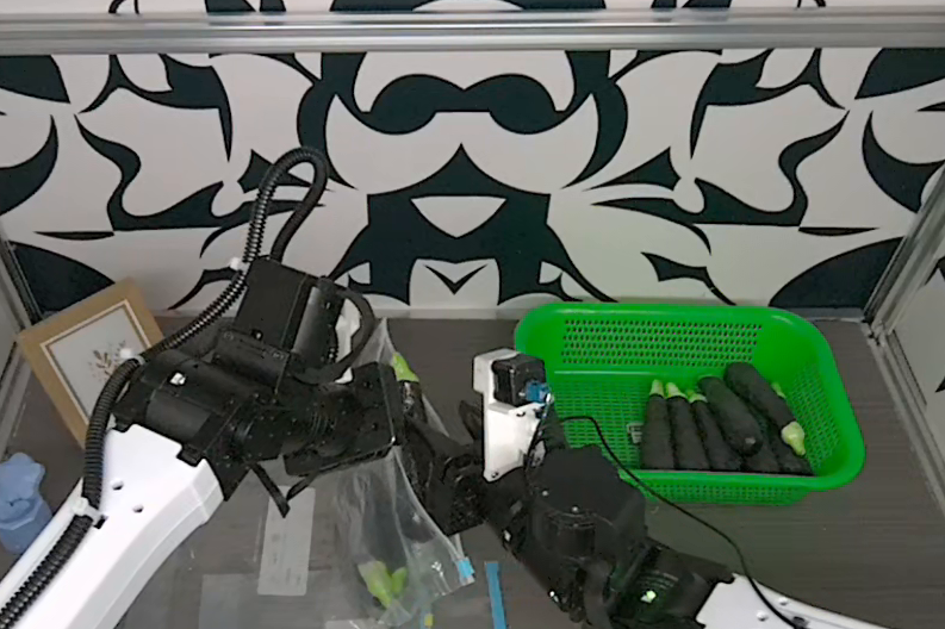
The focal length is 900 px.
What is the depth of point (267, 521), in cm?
103.2
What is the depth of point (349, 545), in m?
0.893
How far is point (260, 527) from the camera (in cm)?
102.1
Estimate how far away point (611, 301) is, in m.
1.263
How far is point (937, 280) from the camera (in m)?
1.167
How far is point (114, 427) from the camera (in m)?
0.505
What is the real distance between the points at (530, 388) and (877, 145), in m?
0.715
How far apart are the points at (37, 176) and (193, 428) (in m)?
0.742
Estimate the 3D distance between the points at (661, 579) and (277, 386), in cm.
28.4
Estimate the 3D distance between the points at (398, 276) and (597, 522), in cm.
72.8
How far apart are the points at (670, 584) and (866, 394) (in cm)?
75.0
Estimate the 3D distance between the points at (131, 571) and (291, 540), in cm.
52.7
